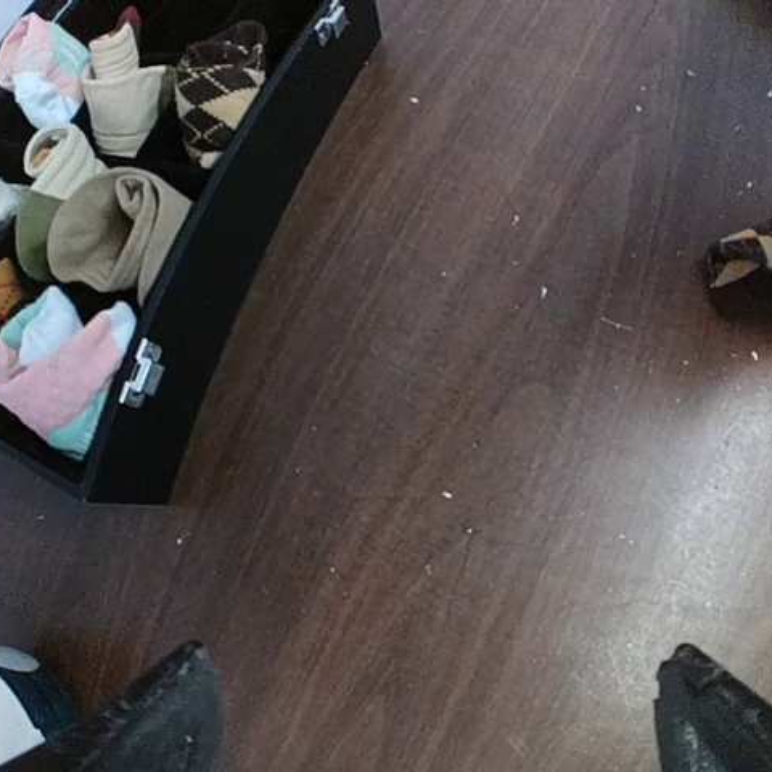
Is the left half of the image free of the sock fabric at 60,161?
no
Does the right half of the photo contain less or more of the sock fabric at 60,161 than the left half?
less
